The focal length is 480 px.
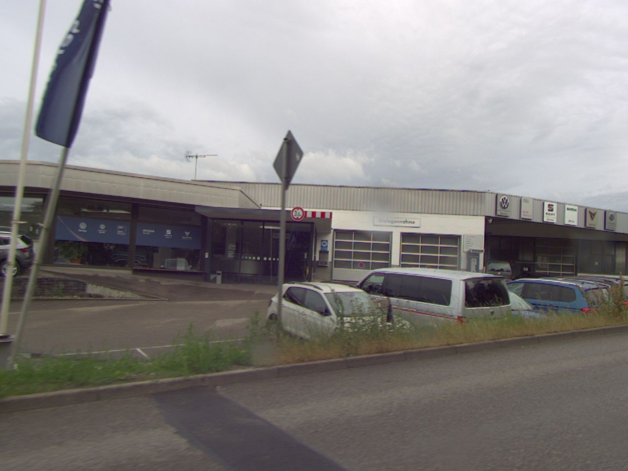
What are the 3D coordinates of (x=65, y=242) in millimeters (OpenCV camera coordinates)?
(-11071, 286, 20760)

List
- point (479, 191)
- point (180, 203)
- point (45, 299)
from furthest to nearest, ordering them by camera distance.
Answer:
point (479, 191) > point (180, 203) > point (45, 299)

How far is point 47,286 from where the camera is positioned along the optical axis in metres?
17.4

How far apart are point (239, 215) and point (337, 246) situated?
793 centimetres

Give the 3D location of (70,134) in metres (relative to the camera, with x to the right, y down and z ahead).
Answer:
(-3.36, -1.35, 6.45)

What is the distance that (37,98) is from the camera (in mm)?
5375

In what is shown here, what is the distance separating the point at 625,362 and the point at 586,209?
100.0 ft

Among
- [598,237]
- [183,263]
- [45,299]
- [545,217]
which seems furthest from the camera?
[598,237]

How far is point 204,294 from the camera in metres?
19.1

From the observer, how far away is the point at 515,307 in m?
9.59

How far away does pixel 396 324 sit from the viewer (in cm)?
781

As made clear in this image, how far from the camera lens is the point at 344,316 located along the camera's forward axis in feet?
26.1

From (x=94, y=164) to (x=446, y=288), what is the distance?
15.4 m

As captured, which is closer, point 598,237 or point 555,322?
point 555,322

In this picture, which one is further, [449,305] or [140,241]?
[140,241]

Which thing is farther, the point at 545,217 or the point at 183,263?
the point at 545,217

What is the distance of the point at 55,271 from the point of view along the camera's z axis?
18.3 m

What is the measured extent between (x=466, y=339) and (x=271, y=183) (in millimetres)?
23059

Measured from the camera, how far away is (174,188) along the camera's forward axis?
21.2 m

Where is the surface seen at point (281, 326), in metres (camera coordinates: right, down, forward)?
(-0.44, 1.16, 6.38)

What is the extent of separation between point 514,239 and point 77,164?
106 ft

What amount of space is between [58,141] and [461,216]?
85.3 feet

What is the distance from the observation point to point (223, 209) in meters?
21.3
